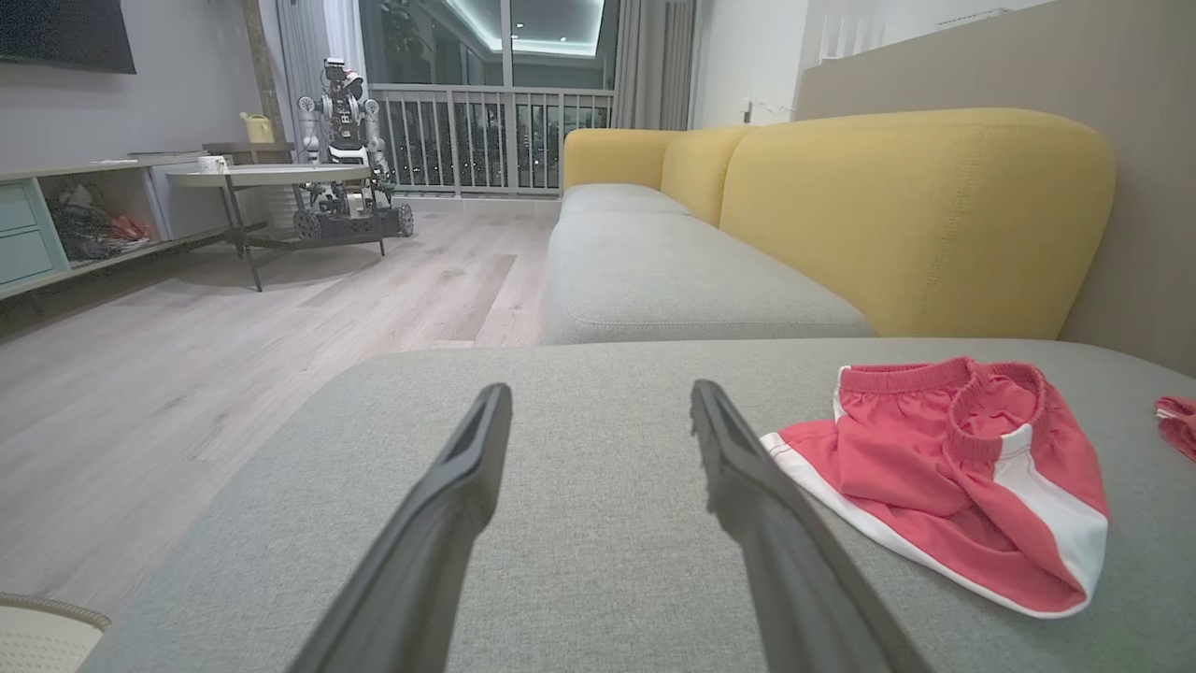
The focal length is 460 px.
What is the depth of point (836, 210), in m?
0.973
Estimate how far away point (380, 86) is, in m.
3.684
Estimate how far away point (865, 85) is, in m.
1.390
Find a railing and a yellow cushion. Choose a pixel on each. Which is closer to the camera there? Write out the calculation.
Railing: pixel (475, 136), depth: about 386.1 cm
Yellow cushion: pixel (932, 208), depth: about 71.8 cm
Comparison: 71.8 < 386.1
Answer: yellow cushion
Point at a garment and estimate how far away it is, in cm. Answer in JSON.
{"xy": [953, 465], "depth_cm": 28.5}
